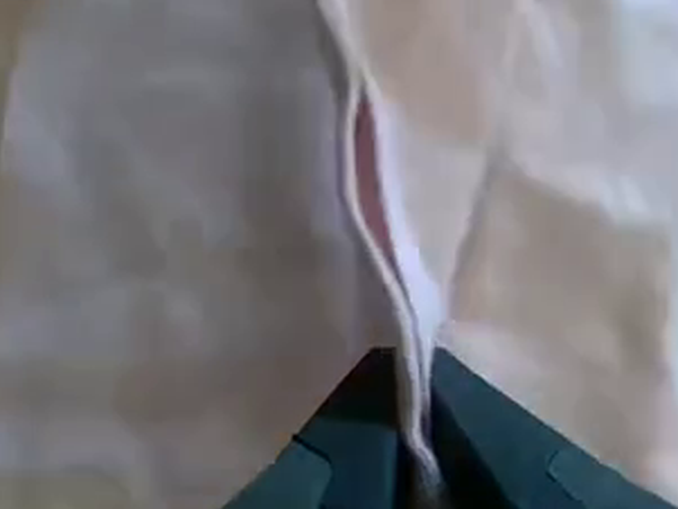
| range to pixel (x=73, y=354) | 21.7cm |
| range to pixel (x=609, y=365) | 23.3cm |
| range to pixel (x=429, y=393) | 8.9cm |
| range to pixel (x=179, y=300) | 22.4cm |
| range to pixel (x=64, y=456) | 21.1cm |
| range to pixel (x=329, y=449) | 7.3cm |
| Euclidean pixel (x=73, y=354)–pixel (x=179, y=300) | 3.4cm |
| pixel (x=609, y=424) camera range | 22.8cm |
